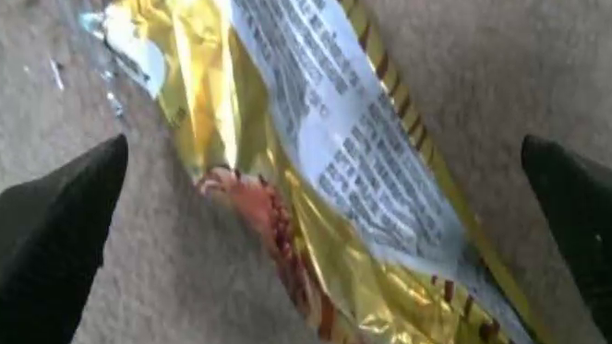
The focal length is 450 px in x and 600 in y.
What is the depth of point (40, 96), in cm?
13.5
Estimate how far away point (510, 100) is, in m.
0.133
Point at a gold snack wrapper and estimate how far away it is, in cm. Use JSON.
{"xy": [223, 5], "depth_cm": 10.5}
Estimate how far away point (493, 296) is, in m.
0.116
